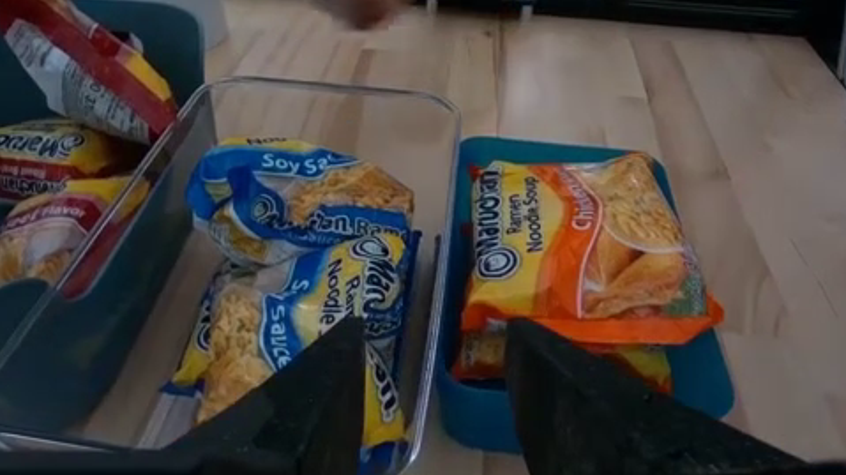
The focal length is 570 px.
The orange-and-yellow packet seen at (587,263) is roughly 10.4 cm across.
Measured point to point, the yellow-and-blue Maruchan packet seen at (276,308) and the orange-and-yellow packet seen at (587,263) are 14.9 cm apart.
Looking through the camera, the yellow-and-blue Maruchan packet seen at (276,308) is about 24.6 cm away.
